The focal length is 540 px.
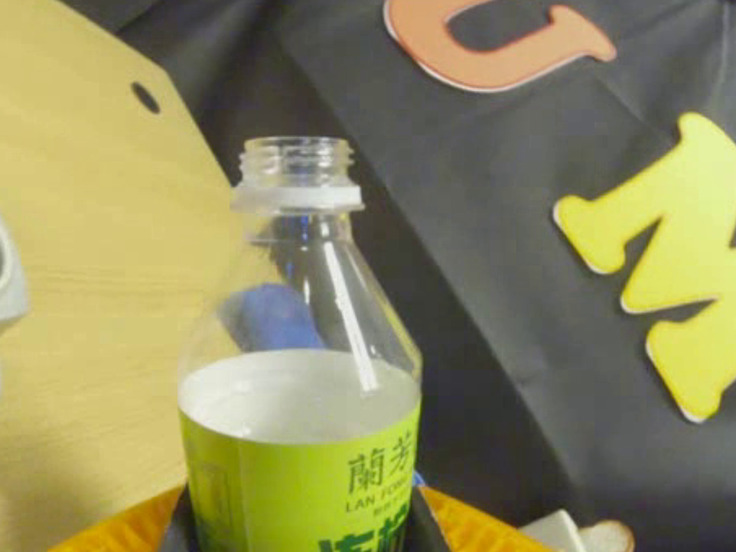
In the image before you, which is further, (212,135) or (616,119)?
(212,135)

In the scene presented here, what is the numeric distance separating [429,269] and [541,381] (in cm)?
21.4

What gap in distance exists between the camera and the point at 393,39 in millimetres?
769

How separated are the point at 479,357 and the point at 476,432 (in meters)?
0.11

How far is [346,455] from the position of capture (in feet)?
0.34

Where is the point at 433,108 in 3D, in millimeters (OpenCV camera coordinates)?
(100, -275, 721)

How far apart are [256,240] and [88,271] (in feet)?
0.96

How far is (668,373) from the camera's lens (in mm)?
572

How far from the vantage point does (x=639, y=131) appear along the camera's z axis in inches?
25.95

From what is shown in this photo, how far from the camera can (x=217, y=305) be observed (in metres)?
0.12

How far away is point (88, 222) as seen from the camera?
0.39 meters

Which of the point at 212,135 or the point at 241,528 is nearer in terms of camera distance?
the point at 241,528

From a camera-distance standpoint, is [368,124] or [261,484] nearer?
[261,484]

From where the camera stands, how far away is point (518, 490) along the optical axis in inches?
22.95

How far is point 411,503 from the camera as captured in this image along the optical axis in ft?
0.43

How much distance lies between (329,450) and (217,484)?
0.03 m

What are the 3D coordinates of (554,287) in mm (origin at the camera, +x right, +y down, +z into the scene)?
(235, 17, 629)

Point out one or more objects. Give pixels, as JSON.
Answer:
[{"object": "clear water bottle", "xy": [300, 432]}]
